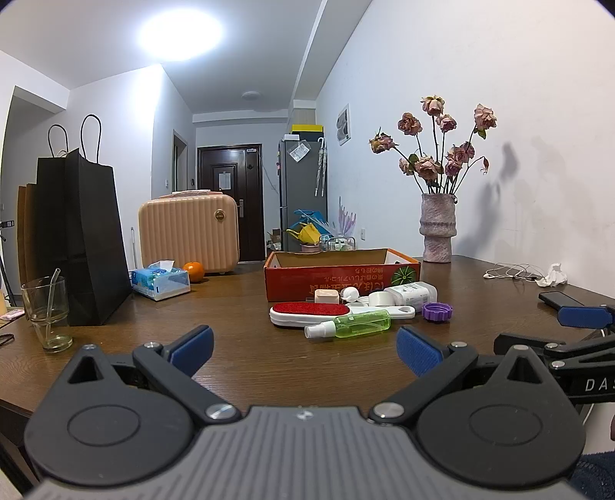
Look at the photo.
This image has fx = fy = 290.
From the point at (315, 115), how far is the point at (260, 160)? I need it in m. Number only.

1.54

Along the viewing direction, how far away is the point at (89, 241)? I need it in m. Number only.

0.41

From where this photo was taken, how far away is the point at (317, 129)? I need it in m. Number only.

3.39

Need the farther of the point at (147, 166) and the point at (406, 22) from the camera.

point at (147, 166)

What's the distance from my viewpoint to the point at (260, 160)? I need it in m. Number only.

4.91

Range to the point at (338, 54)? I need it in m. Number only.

2.43

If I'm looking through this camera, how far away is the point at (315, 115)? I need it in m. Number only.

3.74

